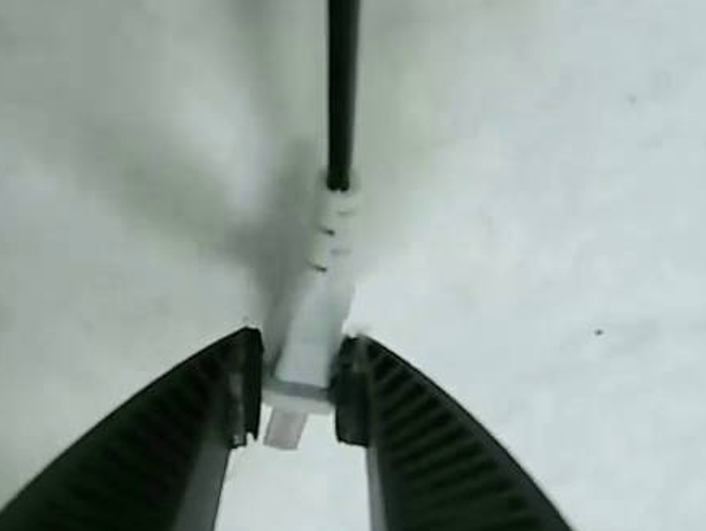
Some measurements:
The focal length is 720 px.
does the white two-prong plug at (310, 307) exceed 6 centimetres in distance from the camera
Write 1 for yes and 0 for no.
1
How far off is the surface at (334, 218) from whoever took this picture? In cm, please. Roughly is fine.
12 centimetres
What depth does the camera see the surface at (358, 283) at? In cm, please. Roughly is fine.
13 centimetres
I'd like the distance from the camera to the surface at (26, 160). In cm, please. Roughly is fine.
12 centimetres
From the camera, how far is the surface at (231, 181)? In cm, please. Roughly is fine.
12 centimetres
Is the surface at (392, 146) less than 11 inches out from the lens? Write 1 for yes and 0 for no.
1
